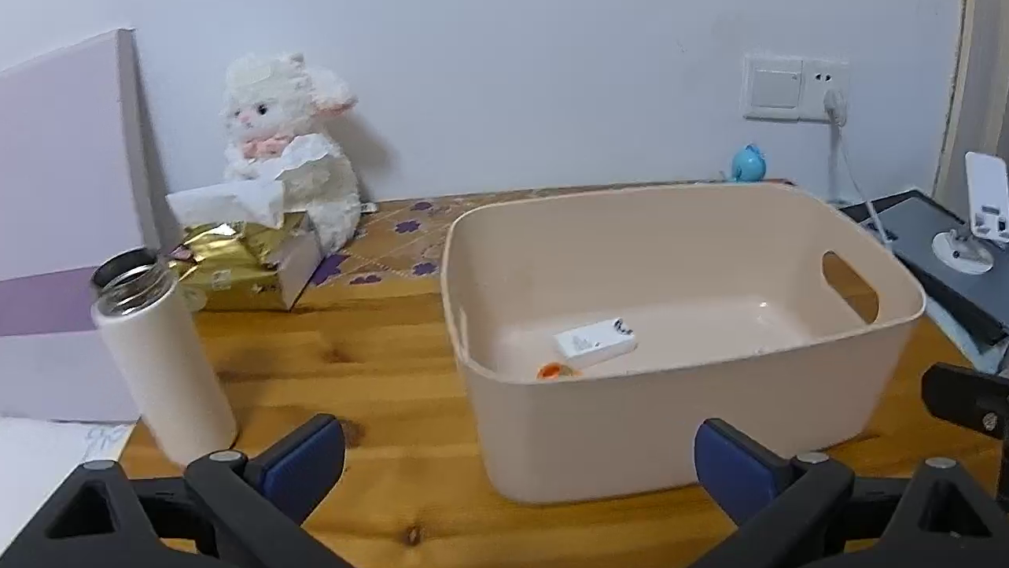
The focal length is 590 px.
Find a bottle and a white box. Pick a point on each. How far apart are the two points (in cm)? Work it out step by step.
Bottle: at (163, 352), depth ≈ 32.1 cm
White box: at (594, 337), depth ≈ 46.1 cm
Difference in the image plane ≈ 28.4 cm
Depth difference = 46.1 - 32.1 = 14.0 cm
Distance = sqrt(difference in the image plane^2 + depth difference^2) = sqrt(28.4^2 + 14.0^2) = 31.7 cm
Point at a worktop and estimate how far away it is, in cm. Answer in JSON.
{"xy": [364, 367], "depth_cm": 46.7}
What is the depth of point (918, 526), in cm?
6.5
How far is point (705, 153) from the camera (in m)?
0.76
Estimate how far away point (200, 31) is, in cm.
59.5
